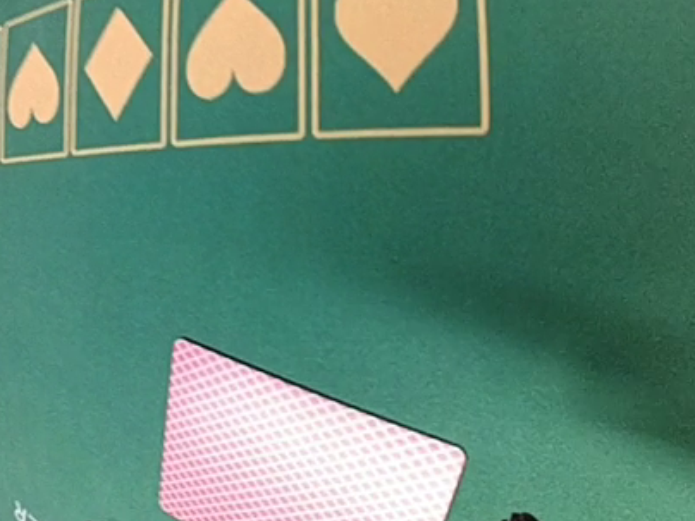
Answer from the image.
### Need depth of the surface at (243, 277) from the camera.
The distance from the camera to the surface at (243, 277) is 15.5 cm.

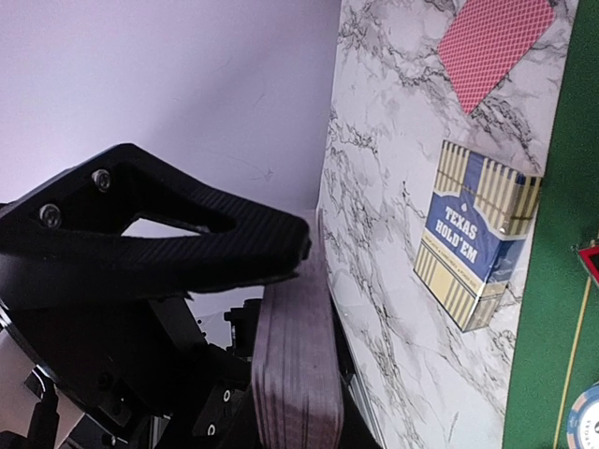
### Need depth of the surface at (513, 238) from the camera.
The distance from the camera to the surface at (513, 238) is 12.7 cm.

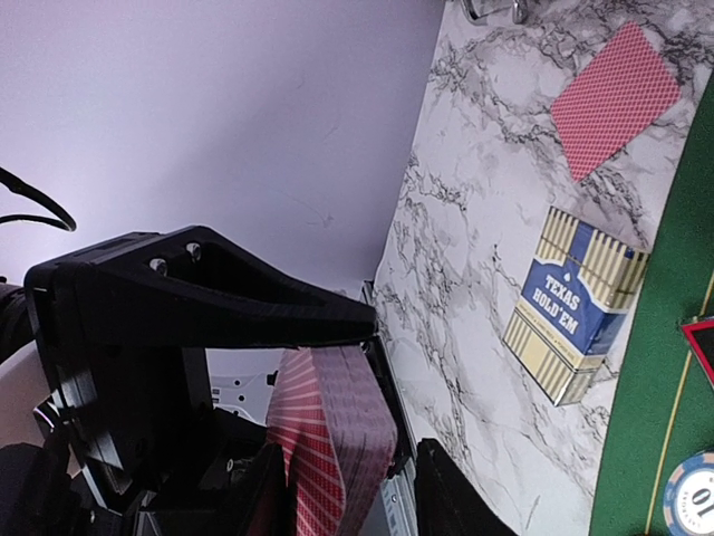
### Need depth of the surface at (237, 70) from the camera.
The distance from the camera to the surface at (237, 70) is 44.1 cm.

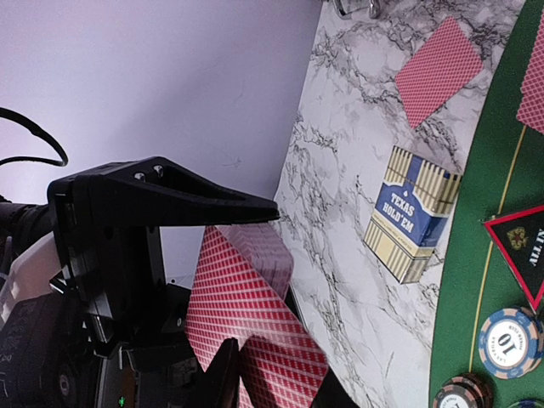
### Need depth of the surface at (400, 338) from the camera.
The distance from the camera to the surface at (400, 338) is 21.0 cm.

